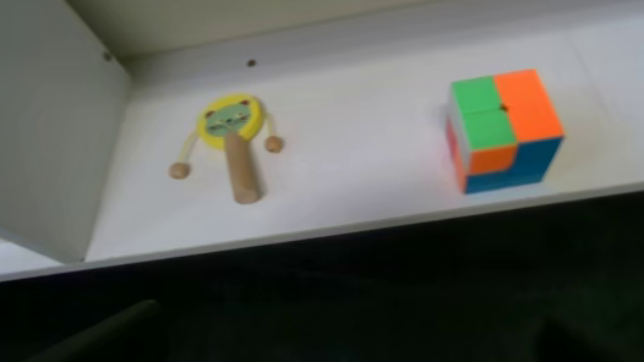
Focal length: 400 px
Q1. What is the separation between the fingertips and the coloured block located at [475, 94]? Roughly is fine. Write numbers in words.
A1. Seventeen centimetres

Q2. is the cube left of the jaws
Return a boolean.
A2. False

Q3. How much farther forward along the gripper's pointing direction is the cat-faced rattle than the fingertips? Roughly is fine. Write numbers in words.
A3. Twenty-two centimetres

